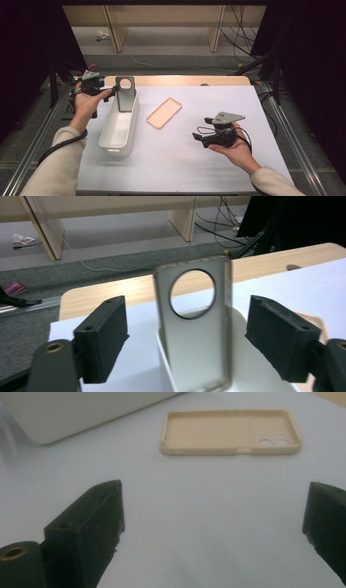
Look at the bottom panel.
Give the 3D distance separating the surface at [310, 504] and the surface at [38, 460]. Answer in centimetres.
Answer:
29.9 cm
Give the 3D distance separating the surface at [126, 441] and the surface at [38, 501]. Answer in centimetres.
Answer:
11.9 cm
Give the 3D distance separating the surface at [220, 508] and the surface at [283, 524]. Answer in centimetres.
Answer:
5.9 cm
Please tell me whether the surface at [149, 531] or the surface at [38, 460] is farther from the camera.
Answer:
The surface at [38, 460] is further away.
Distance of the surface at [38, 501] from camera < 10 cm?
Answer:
No.
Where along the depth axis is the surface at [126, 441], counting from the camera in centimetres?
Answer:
Approximately 30.5 cm.
